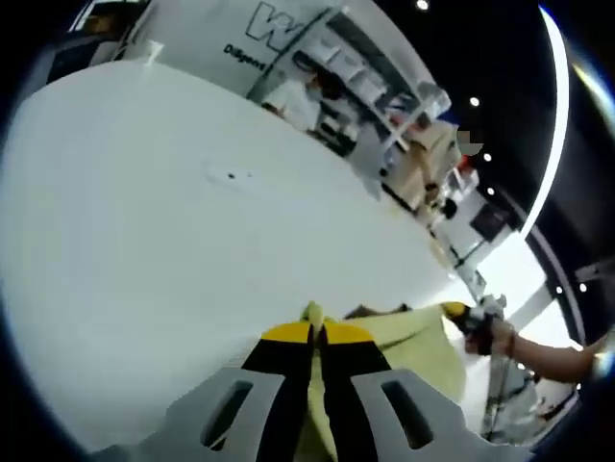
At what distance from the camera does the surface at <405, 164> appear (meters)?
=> Somewhere near 1.303 meters.
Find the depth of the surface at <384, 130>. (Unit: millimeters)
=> Looks like 2465 millimeters.
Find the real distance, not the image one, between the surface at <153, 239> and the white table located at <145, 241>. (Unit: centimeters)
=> Just about 0.7 centimeters.
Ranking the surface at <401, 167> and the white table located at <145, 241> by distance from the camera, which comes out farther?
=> I'd go with the surface at <401, 167>.
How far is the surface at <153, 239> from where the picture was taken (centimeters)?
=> The camera is 12.1 centimeters from the surface at <153, 239>.
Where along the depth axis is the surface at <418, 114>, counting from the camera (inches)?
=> 76.0 inches, roughly.
